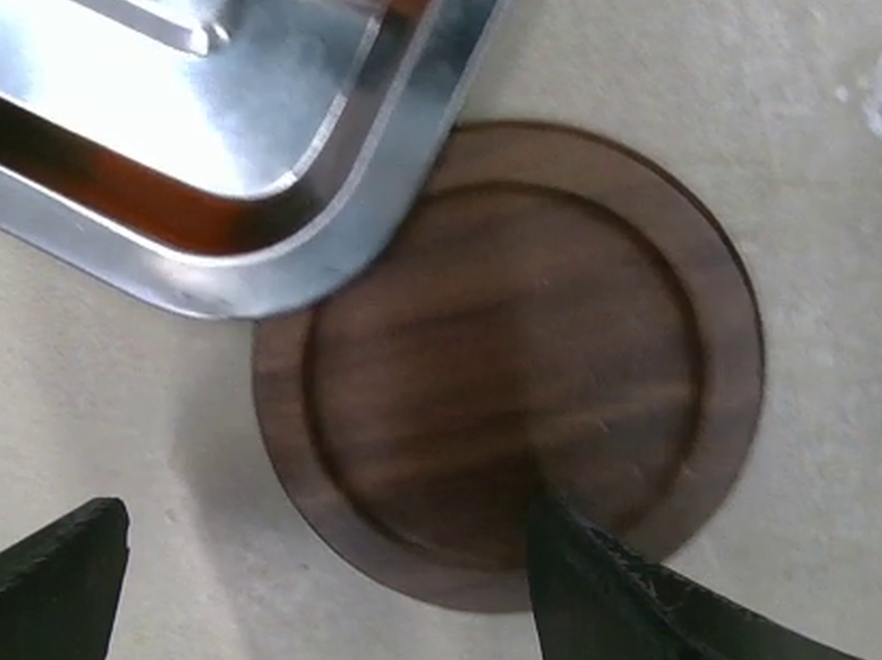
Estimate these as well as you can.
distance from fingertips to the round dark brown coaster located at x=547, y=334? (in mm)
About 51 millimeters.

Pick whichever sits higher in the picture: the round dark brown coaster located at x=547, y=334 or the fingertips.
The round dark brown coaster located at x=547, y=334.

